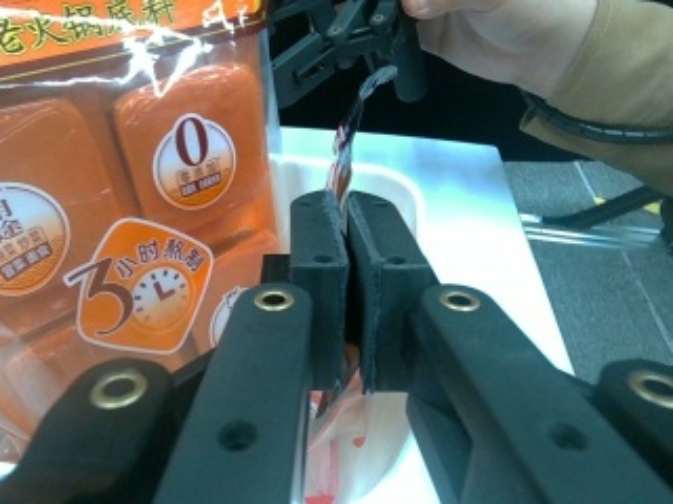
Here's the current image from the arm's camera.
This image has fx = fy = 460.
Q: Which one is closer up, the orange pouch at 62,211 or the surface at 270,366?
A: the surface at 270,366
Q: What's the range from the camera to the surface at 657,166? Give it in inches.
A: 12 inches
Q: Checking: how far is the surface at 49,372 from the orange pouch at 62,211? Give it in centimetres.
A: 6 centimetres
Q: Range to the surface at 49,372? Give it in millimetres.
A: 155 millimetres
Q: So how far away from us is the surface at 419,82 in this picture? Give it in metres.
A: 0.31 metres
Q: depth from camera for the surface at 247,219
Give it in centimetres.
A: 20 centimetres
